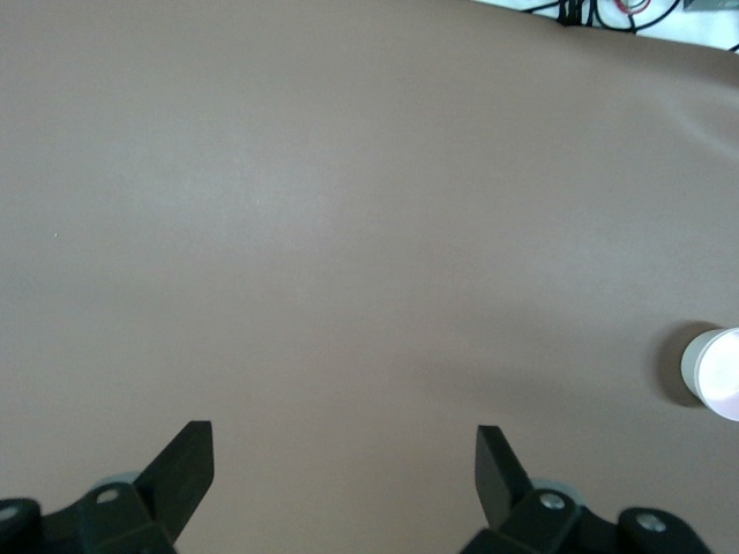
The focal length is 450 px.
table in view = Yes.
